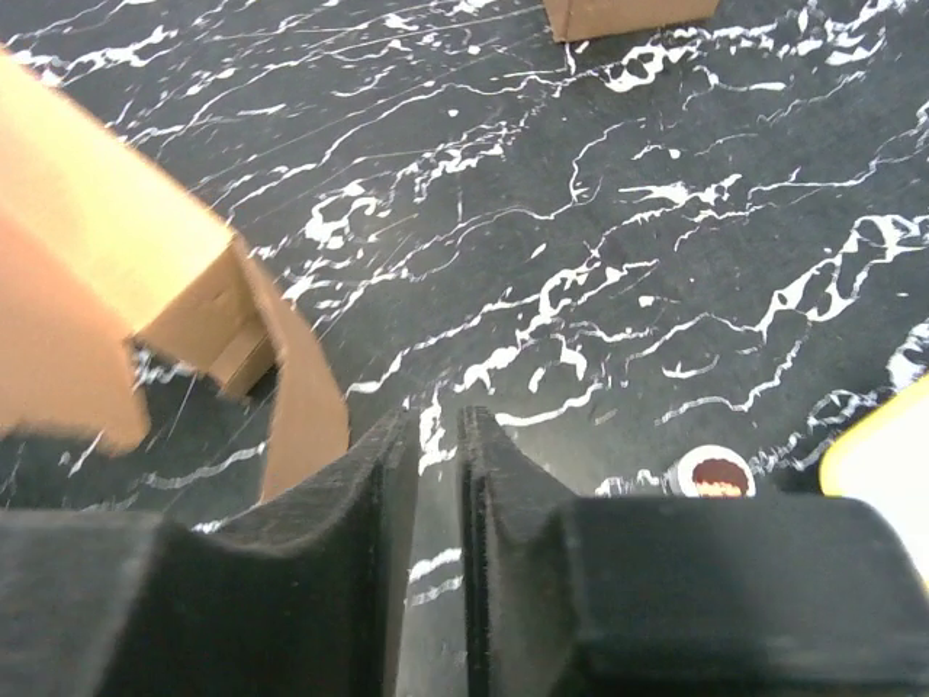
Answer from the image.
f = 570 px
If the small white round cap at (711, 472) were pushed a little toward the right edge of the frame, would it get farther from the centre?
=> Yes
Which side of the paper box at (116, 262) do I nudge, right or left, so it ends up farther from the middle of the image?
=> Right
